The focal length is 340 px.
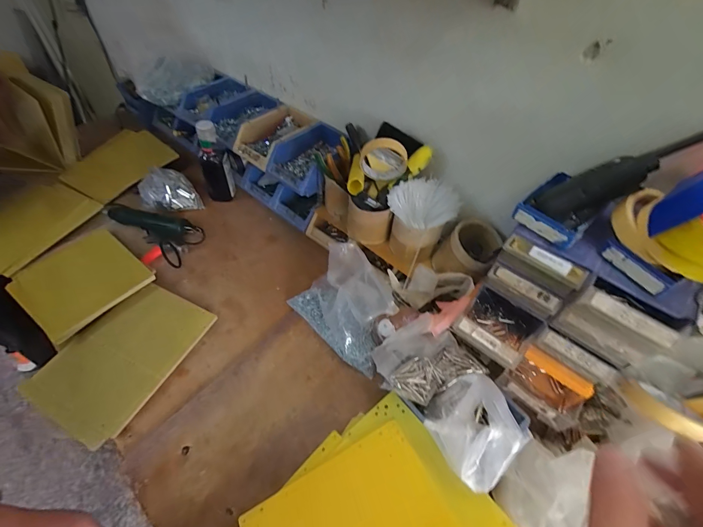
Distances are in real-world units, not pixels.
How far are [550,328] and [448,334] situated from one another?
155 millimetres

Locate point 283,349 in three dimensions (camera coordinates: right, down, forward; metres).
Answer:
(-0.129, 0.163, 0.640)

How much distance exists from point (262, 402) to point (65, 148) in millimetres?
950

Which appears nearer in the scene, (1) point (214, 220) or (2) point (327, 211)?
(2) point (327, 211)

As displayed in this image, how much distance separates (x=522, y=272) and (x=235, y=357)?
511 mm

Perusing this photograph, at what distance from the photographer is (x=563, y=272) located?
419 mm

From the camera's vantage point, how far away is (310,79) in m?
0.85

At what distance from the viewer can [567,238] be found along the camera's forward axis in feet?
1.37

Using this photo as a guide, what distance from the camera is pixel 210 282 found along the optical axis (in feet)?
2.44

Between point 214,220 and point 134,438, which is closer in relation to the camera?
point 134,438

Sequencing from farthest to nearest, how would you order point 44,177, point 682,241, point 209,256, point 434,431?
point 44,177, point 209,256, point 434,431, point 682,241

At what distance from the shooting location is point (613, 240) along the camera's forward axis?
411mm

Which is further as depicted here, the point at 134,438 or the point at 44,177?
the point at 44,177

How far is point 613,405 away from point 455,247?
13.45 inches

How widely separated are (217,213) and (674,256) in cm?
85.8

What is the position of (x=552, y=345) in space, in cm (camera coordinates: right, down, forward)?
(29.7, 12.1, 50.0)

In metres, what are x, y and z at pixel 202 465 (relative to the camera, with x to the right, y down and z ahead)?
(-0.228, 0.311, 0.520)

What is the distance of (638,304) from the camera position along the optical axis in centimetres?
39.2

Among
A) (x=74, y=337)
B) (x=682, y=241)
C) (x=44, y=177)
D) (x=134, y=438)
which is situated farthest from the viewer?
(x=44, y=177)

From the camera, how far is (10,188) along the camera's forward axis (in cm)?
85.8

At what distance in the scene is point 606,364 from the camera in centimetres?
46.6

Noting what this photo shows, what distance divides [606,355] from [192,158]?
1023 mm

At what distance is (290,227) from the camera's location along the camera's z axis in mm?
824
